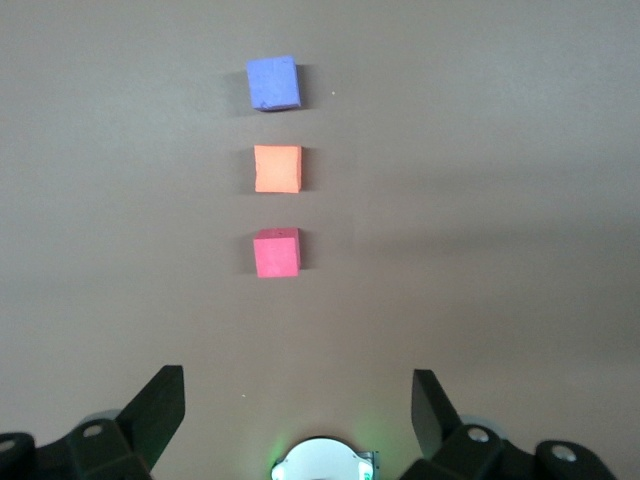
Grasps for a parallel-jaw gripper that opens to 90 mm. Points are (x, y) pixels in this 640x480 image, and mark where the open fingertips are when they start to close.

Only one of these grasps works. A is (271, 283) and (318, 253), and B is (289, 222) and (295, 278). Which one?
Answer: B

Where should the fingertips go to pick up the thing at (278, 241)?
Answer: [[251, 252], [304, 250]]

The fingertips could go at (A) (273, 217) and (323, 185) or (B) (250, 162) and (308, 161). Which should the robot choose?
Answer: B

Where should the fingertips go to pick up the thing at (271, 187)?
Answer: [[252, 167], [307, 168]]

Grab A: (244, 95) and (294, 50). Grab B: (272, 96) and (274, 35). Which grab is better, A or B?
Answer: A

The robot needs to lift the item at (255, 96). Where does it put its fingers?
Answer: [[245, 89], [306, 82]]

